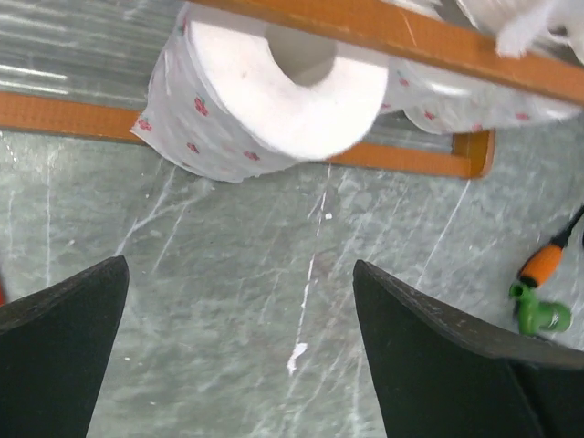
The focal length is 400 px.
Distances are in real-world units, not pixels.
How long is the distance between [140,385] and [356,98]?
0.262 metres

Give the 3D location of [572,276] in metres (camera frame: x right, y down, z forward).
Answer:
(0.392, 0.082, 0.586)

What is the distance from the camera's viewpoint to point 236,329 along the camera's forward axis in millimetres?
334

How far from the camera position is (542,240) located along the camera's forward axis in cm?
54.1

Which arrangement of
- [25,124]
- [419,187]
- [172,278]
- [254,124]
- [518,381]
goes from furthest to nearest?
1. [419,187]
2. [172,278]
3. [25,124]
4. [254,124]
5. [518,381]

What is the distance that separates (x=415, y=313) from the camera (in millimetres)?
96

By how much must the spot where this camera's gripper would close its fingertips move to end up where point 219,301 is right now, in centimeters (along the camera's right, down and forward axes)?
(-4.1, 5.0, 17.6)

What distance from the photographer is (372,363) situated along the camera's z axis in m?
0.128

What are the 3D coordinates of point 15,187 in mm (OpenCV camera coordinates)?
(-183, -21, 243)

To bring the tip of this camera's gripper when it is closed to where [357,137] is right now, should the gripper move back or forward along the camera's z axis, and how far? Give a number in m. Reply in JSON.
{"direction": "forward", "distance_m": 0.054}

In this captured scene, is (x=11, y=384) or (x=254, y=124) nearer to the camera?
(x=11, y=384)

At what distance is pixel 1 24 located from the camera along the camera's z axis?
230 millimetres

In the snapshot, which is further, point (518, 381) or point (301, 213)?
point (301, 213)

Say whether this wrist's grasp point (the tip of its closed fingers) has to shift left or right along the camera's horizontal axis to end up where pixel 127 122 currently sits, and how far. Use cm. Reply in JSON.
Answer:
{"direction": "left", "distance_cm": 9.0}

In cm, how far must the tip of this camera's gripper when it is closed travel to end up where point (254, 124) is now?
6.6

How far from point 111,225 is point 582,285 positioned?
642mm

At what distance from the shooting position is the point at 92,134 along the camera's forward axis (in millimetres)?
243

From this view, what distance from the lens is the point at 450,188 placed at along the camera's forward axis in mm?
447

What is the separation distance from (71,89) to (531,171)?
1.699ft

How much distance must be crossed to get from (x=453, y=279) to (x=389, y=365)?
15.13 inches

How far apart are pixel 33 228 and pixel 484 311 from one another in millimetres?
488

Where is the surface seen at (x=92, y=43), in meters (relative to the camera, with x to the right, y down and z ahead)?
(-0.136, -0.120, 0.257)

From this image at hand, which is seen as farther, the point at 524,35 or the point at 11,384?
the point at 524,35

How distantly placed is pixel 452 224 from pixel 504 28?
11.24 inches

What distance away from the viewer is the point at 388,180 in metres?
0.402

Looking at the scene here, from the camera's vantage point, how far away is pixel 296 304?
362 millimetres

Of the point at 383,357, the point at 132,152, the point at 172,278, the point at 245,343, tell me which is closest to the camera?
the point at 383,357
